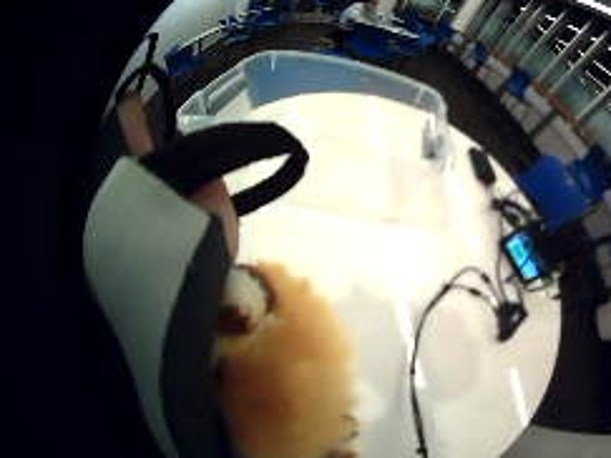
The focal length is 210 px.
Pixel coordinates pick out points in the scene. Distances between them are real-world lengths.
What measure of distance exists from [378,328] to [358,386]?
10.1 centimetres

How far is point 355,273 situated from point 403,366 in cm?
17.4

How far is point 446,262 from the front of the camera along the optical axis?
0.324m

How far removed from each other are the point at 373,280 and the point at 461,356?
21.6cm

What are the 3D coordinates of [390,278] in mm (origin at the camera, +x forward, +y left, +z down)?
(321, -138, 85)

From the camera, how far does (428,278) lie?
0.315 metres

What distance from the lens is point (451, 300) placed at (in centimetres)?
29.2

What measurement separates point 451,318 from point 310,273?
259 millimetres

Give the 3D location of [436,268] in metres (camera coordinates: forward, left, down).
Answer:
(0.321, -0.234, 0.077)

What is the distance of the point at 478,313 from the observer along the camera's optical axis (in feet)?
0.889

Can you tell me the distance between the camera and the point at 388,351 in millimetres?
271

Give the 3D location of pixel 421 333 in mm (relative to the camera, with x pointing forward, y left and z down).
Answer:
(275, -171, 179)

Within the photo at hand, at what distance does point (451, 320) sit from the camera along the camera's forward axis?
0.904 ft

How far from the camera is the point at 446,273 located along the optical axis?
31.6 centimetres

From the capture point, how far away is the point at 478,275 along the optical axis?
1.011ft

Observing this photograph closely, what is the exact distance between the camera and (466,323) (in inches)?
10.54

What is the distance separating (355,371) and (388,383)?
58 mm

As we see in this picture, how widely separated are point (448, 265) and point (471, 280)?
0.212ft
